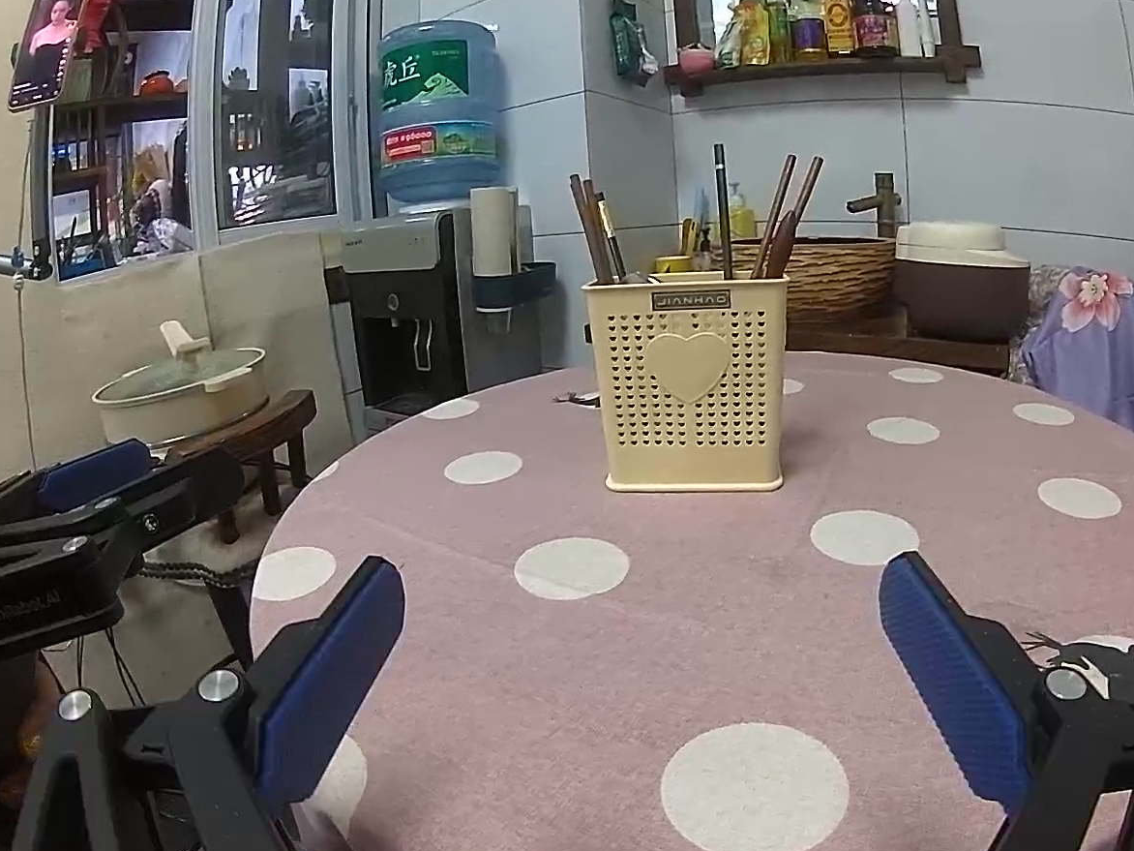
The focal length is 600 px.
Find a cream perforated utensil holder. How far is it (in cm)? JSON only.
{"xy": [691, 390], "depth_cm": 41.7}
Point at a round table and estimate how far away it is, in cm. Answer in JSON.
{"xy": [737, 637], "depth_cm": 27.6}
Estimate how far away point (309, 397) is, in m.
0.719
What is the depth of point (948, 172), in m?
1.169
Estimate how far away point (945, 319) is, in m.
0.846
